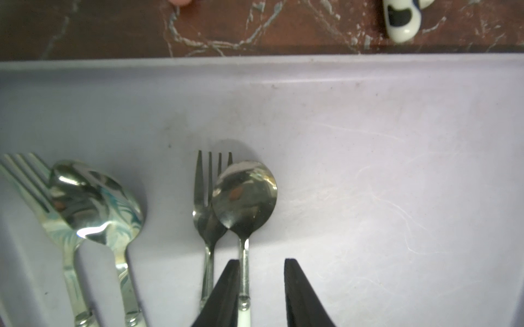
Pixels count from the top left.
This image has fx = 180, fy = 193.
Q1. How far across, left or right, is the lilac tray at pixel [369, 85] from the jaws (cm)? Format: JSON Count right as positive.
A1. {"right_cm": 6.4}

